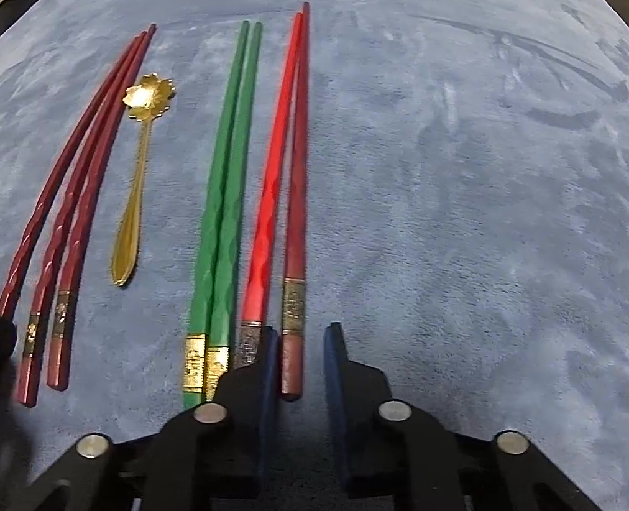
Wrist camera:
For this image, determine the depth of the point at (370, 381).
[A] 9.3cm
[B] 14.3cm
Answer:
A
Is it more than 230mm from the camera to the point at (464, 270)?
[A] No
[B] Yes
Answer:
A
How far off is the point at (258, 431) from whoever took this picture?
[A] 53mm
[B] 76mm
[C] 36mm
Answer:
B
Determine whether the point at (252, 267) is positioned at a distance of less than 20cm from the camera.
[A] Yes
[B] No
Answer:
A
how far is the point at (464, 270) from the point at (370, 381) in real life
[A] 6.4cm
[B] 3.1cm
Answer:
A
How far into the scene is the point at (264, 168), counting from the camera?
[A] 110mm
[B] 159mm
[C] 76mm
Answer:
B
